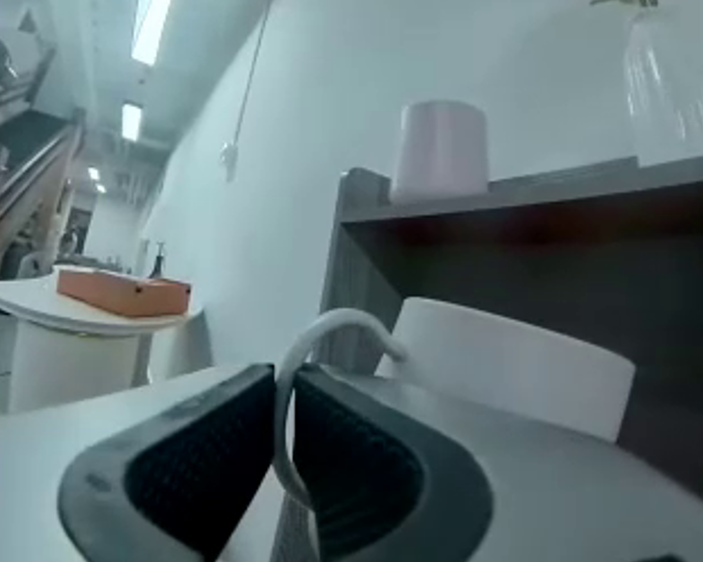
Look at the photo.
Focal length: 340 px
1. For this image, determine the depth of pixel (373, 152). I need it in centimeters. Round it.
Around 56 cm
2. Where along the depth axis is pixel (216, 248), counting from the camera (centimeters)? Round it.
Around 126 cm
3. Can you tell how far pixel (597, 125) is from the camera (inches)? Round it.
Around 11 in
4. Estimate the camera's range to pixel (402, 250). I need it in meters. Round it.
Around 0.40 m
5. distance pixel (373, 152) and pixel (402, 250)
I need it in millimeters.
Around 237 mm
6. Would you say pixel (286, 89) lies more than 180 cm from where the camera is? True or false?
False
